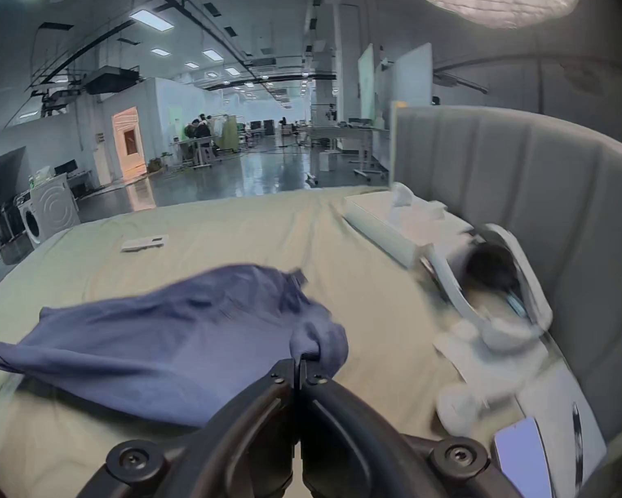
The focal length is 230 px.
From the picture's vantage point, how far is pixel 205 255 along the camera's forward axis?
49.3 centimetres

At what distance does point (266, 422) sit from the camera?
0.199 feet

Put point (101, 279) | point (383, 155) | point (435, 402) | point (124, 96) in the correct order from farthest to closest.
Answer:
point (124, 96), point (383, 155), point (101, 279), point (435, 402)

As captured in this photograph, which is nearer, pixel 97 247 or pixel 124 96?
pixel 97 247

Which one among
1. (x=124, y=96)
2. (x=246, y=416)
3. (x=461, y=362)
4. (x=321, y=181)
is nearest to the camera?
(x=246, y=416)

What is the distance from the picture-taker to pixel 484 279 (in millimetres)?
380

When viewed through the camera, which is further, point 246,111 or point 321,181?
point 246,111

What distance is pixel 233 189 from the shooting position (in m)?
3.05

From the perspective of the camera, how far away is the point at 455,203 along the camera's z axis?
0.53 metres

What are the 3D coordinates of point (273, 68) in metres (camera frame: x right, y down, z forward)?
(-0.963, -5.208, 5.343)

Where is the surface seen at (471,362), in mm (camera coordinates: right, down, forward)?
(216, 144, 236)

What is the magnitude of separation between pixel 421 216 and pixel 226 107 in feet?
23.04

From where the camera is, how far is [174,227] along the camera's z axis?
653 millimetres

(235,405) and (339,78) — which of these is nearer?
(235,405)

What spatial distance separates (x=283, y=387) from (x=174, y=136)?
7383mm

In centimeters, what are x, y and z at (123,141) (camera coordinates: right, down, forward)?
(-563.4, -345.3, 507.5)

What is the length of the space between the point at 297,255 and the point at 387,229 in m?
0.20

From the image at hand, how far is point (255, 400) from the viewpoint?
67 mm

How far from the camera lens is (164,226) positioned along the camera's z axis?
2.193 feet

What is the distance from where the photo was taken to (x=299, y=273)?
0.42 metres

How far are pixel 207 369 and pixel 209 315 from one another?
0.314 feet

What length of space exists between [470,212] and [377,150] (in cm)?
406.0

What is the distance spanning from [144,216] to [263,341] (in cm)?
83.7
